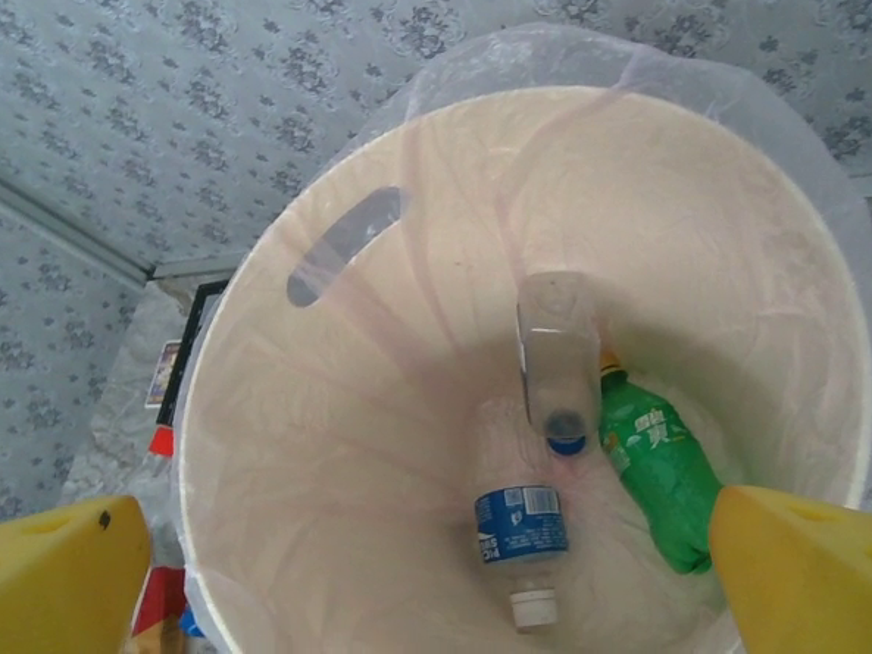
If a curtain were drawn across the photo starting from the left edge, would the green bottle at (658, 456) be hidden before the centre is?
No.
If the green bottle at (658, 456) were knocked straight sideways toward the farther of the photo's left and right edges, which edge would it head for, left or right?
Left.
